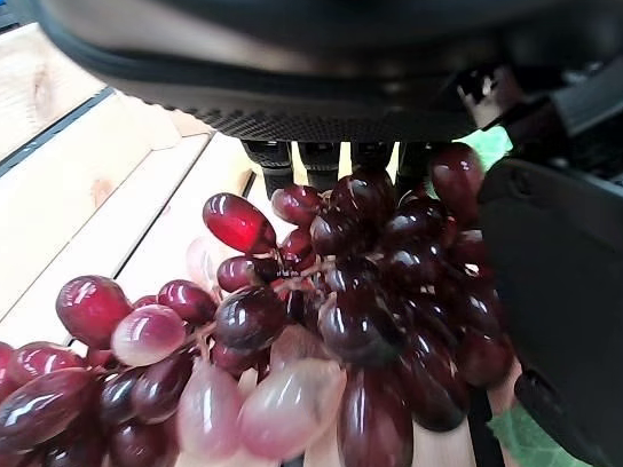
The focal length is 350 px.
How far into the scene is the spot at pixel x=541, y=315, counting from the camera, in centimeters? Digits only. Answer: 6.3
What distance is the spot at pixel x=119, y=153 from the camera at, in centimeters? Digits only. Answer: 34.0
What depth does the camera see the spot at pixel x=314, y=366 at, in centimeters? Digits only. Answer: 10.9
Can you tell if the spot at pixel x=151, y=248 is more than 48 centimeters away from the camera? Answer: no
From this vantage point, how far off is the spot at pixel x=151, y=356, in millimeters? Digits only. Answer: 115
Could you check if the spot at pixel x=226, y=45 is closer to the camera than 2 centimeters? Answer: no
